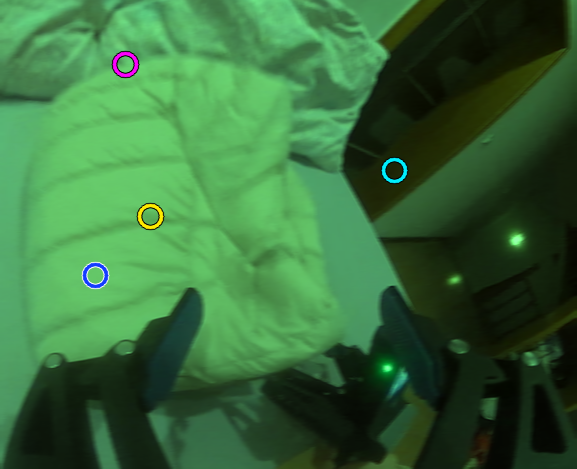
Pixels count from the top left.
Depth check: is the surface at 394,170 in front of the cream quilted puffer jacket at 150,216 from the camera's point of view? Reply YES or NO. NO.
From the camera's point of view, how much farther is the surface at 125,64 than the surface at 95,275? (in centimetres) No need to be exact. 16 centimetres.
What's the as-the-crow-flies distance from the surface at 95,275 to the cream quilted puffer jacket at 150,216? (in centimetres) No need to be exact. 5 centimetres.
